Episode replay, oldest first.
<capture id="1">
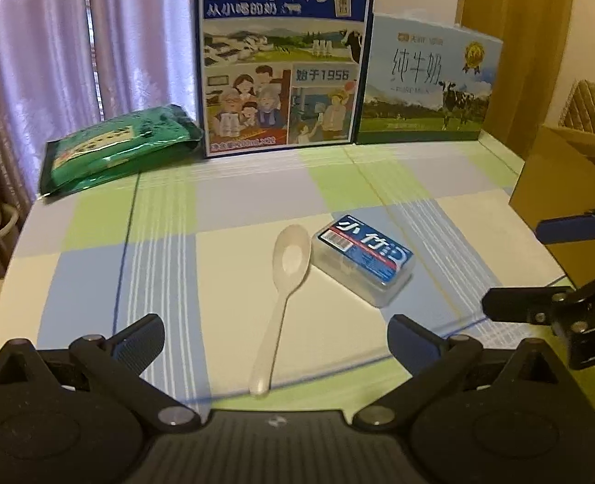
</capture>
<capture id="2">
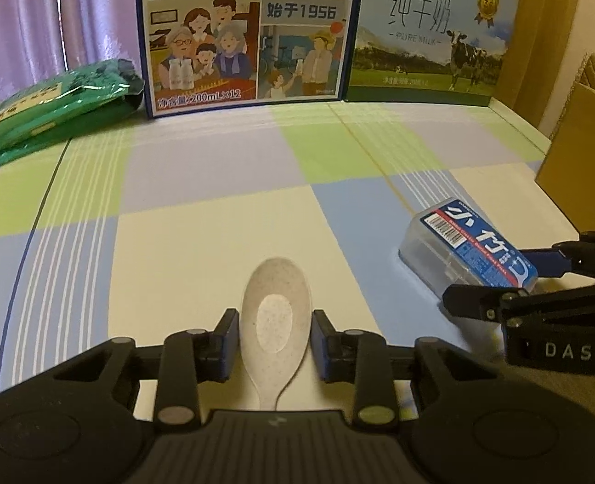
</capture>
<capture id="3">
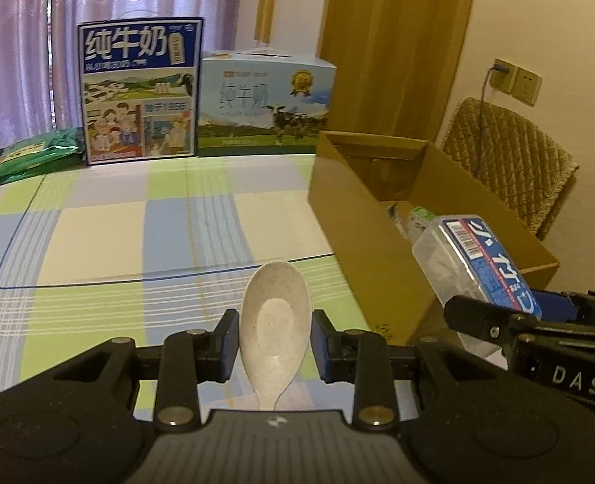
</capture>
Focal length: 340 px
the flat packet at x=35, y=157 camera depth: 49.3 cm
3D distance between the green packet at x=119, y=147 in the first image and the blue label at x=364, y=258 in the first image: 31.5 cm
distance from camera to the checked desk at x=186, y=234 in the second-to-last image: 21.5 cm
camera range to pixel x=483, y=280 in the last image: 16.3 cm
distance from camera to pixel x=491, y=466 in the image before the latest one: 4.2 cm
